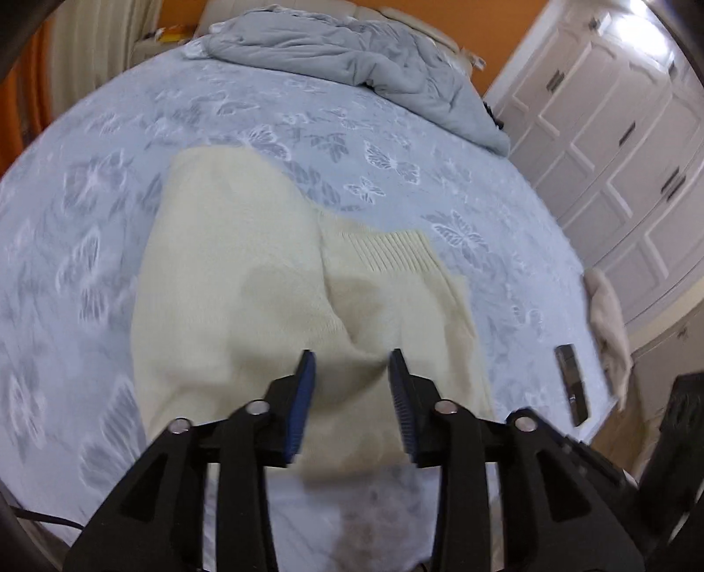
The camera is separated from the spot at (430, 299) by 10.5 in.
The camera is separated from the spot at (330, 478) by 6.7 in.
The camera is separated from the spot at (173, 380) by 4.7 in.
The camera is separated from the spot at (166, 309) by 5.2 in.
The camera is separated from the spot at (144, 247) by 8.3 in.
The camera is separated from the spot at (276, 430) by 2.7 in.
